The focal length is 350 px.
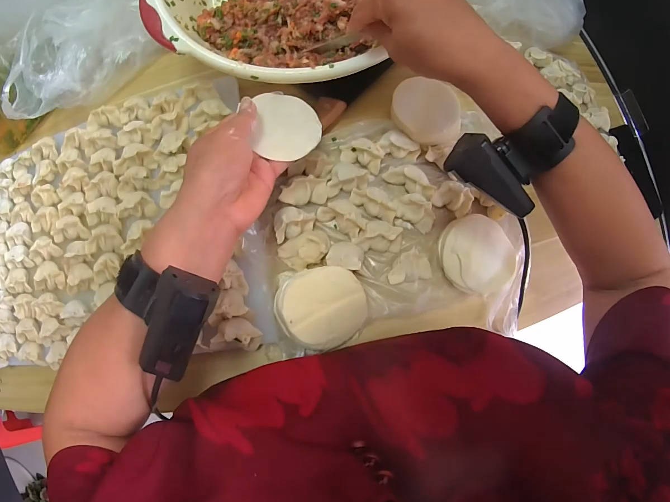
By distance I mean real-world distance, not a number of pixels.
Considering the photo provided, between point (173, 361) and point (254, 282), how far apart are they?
0.445 ft

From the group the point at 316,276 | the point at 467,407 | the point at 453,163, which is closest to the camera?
the point at 467,407

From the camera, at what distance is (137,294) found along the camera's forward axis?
207 millimetres

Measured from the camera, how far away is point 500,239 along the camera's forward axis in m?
0.33

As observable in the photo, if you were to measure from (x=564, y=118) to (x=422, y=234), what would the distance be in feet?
0.66

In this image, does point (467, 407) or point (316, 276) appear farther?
point (316, 276)

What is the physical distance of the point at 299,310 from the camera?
0.30 meters

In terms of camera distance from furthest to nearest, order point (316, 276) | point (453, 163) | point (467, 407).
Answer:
1. point (316, 276)
2. point (453, 163)
3. point (467, 407)

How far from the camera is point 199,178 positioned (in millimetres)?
225

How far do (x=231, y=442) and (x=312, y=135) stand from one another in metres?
0.26

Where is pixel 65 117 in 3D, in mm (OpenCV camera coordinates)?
(-385, -191, 355)

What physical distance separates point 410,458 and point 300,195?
25.5cm

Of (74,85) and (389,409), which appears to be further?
(74,85)

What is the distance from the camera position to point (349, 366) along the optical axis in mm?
241

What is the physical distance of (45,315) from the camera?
0.971 feet

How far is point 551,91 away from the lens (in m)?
0.18

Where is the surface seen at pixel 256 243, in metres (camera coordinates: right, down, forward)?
(-0.073, -0.007, 0.319)

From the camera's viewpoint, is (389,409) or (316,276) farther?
(316,276)

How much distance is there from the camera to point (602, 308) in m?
0.21

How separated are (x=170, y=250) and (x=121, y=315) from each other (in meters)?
0.06

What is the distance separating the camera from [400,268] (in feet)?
1.11

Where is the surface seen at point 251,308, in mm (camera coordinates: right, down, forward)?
(-79, 55, 320)

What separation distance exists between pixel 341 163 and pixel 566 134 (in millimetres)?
221
